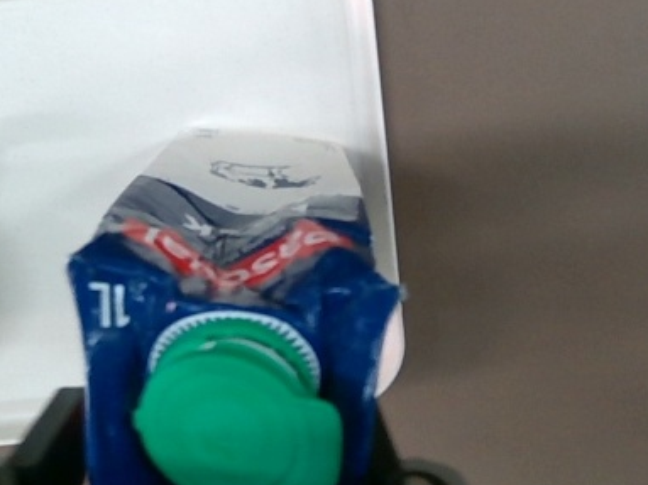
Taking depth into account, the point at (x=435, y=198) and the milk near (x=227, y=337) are 21.7 centimetres apart.
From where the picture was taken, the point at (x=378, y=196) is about 29.9 centimetres away.
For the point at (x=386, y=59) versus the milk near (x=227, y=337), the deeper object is the point at (x=386, y=59).
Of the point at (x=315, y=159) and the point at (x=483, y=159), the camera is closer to the point at (x=315, y=159).
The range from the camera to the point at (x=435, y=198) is 30.9 centimetres.
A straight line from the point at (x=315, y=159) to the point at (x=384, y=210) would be 6.7 centimetres long.
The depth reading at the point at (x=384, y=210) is 30.1 centimetres.
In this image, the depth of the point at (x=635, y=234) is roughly 31.8 centimetres.
